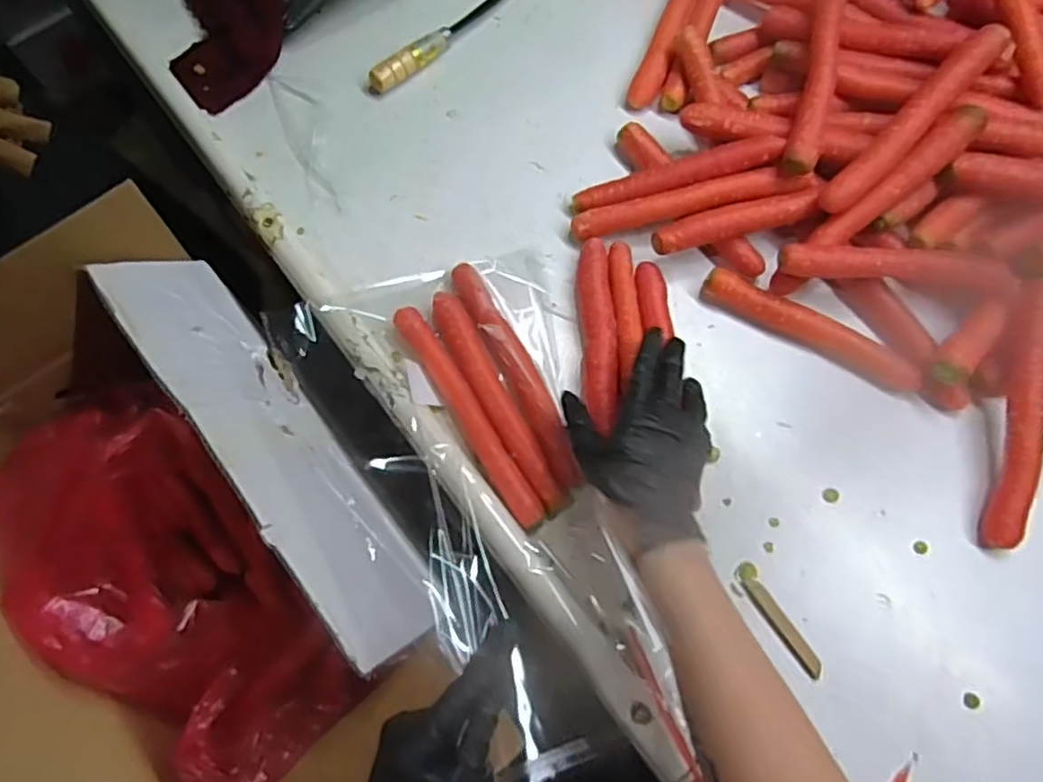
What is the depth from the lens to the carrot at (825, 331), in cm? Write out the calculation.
Opposite edges: (704, 280), (921, 386)
Actual size across the line of sight ≈ 19.3 cm
Size in pixels = √((921 - 704)² + (386 - 280)²) = 242 px
Focal length ≈ 690 px
Distance = focal length · actual size / size in pixels = 690 · 19.3 / 242 = 55.0 cm
